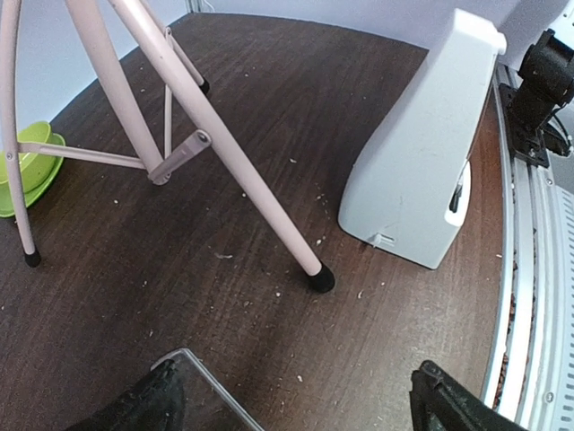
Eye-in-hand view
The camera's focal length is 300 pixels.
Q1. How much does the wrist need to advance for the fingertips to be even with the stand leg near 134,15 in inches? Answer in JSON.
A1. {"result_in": 3.2}

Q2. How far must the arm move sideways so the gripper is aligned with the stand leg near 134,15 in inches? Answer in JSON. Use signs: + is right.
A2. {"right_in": -3.2}

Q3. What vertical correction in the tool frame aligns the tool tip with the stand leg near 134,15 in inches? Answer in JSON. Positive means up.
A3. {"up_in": 5.3}

